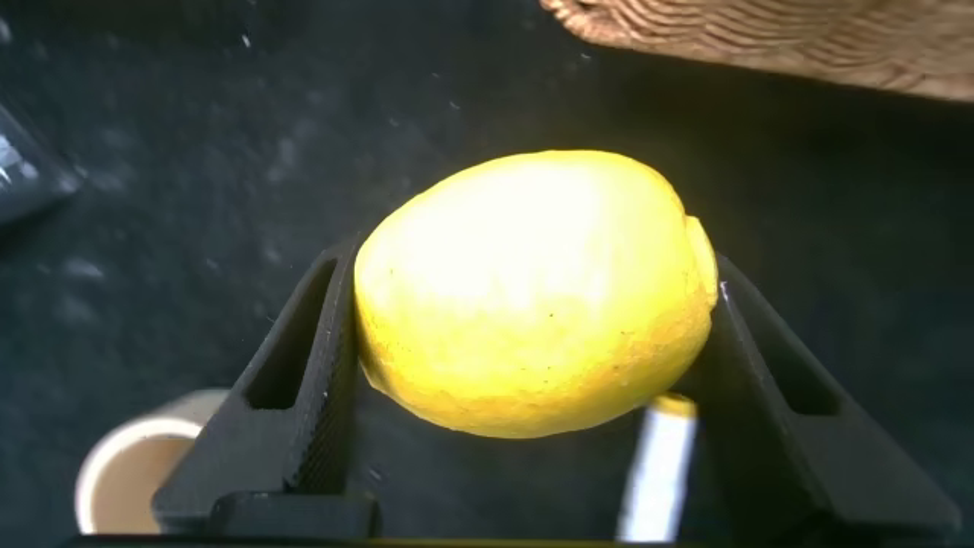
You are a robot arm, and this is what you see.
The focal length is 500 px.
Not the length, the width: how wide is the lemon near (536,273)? 7.2 centimeters
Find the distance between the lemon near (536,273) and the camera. Somewhere near 8.3 centimeters.
